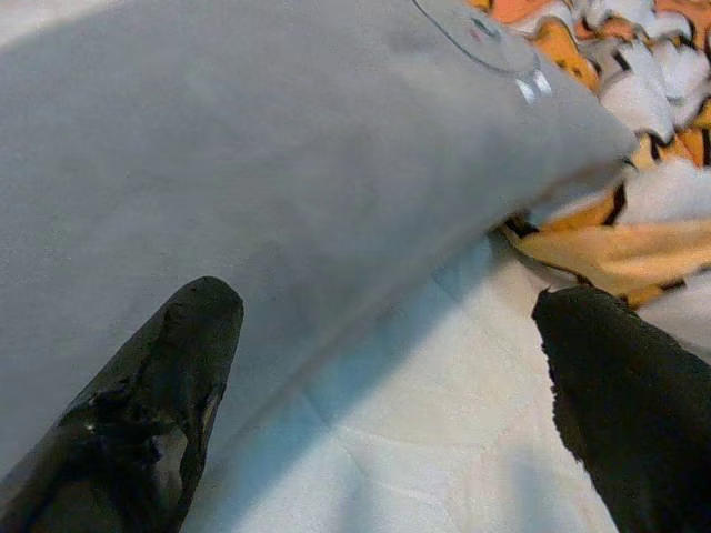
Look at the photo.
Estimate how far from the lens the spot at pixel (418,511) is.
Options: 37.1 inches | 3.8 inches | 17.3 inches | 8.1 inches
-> 8.1 inches
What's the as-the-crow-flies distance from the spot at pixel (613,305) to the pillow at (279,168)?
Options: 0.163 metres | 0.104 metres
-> 0.104 metres
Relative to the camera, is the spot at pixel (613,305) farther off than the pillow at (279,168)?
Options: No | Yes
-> No
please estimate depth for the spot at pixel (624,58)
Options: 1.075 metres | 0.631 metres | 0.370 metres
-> 0.370 metres
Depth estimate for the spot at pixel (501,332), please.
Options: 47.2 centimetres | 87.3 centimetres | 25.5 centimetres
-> 25.5 centimetres
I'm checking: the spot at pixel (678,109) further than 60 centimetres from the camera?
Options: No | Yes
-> No
